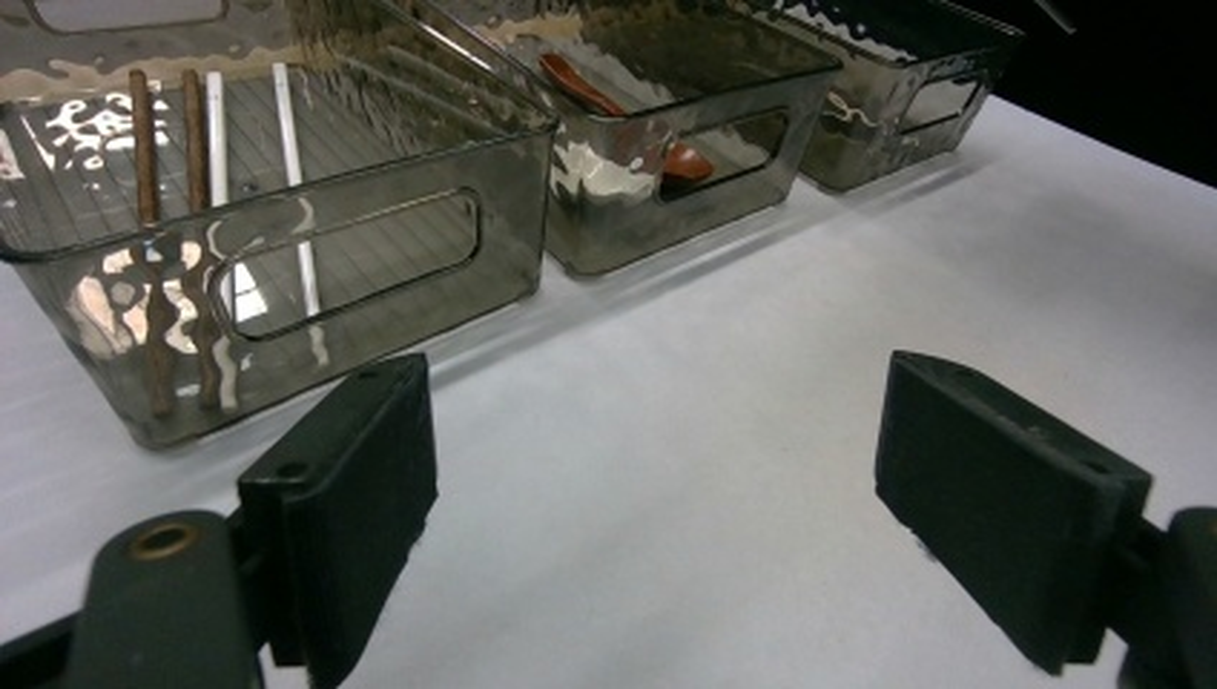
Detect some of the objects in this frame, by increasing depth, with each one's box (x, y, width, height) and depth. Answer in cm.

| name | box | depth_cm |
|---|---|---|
| brown wooden chopstick | [129, 69, 49, 347] | 16.1 |
| brown wooden chopstick | [181, 69, 40, 342] | 17.2 |
| transparent gray plastic bin | [0, 0, 557, 448] | 18.0 |
| brown wooden spoon | [540, 52, 175, 132] | 30.6 |
| transparent gray plastic bin | [755, 0, 267, 192] | 32.5 |
| white stick | [207, 72, 31, 339] | 32.8 |
| white stick | [273, 63, 54, 302] | 36.1 |
| transparent gray plastic bin | [399, 0, 439, 276] | 36.6 |

